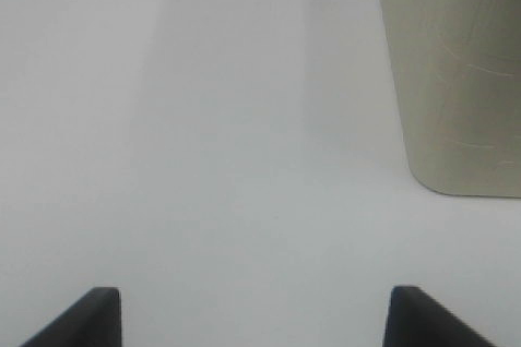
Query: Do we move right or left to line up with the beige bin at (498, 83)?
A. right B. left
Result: A
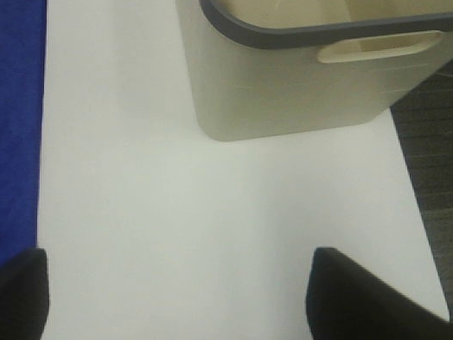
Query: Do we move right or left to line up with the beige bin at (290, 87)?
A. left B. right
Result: B
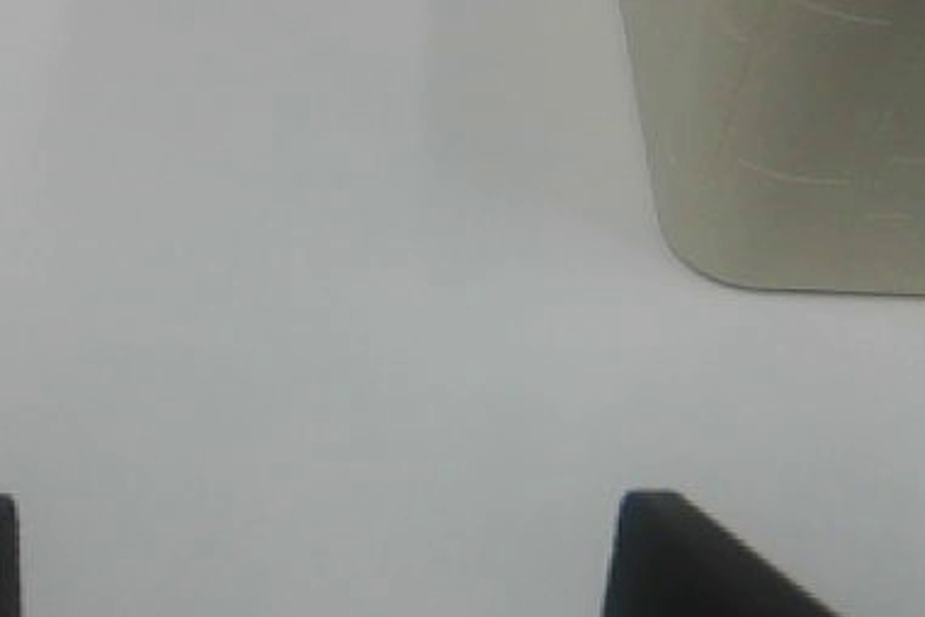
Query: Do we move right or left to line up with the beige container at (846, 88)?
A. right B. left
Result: A
